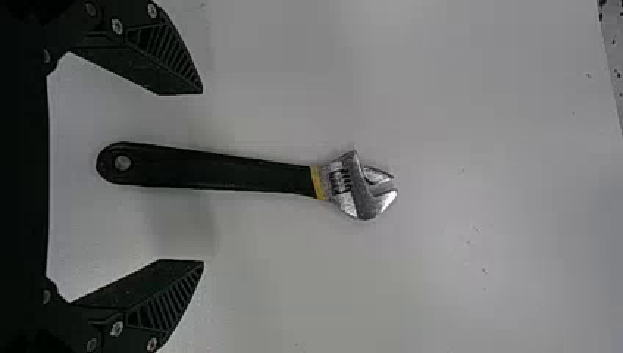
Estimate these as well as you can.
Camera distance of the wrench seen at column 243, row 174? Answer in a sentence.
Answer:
From the lens, the wrench seen at column 243, row 174 is about 20.1 centimeters away.
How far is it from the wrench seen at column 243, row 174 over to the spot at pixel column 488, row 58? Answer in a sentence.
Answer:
Going straight from the wrench seen at column 243, row 174 to the spot at pixel column 488, row 58 covers 23.7 centimeters.
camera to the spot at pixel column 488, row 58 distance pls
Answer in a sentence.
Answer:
From the lens, the spot at pixel column 488, row 58 is about 28.0 centimeters away.
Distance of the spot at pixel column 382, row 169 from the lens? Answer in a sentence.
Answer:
The camera sees the spot at pixel column 382, row 169 at a depth of 24.3 centimeters.
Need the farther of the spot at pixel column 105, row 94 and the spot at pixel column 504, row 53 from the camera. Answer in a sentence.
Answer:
Comparing how far the spot at pixel column 105, row 94 and the spot at pixel column 504, row 53 are from the camera, the farther is the spot at pixel column 504, row 53.
